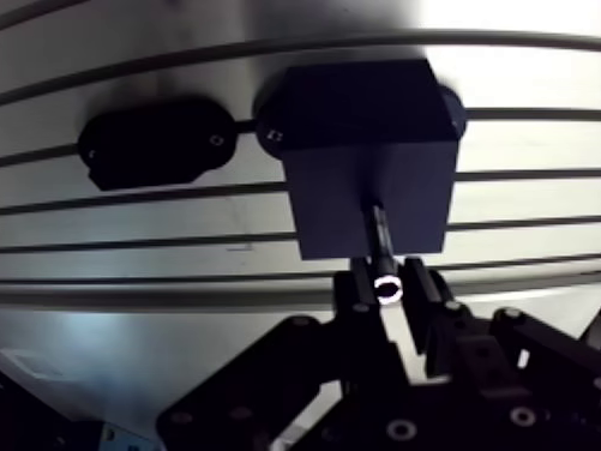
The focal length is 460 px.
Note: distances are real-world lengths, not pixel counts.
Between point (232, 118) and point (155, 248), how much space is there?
146mm

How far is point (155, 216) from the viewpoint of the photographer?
1.063 feet

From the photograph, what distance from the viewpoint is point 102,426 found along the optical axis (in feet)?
2.35

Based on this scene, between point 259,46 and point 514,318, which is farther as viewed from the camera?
point 259,46

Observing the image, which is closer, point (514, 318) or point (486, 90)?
point (514, 318)

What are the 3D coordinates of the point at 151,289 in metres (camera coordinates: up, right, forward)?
(-0.058, -0.135, 0.400)

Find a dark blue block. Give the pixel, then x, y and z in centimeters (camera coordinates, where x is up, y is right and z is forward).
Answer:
(366, 155), at (2.9, 2.7, 18.7)

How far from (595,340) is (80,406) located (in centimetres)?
75.0

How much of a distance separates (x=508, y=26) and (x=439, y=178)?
0.311ft

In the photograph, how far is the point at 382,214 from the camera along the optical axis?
0.20 metres

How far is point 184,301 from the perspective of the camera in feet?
1.32

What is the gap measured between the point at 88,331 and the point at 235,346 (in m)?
0.16

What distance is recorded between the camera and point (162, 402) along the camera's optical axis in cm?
59.6

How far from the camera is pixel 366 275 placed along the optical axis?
0.524 feet

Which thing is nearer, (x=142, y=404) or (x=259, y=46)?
(x=259, y=46)

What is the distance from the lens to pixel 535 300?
37.4 cm

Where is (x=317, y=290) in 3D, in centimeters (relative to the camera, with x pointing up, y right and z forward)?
(-5.6, 1.4, 39.0)

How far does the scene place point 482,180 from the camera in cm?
28.9
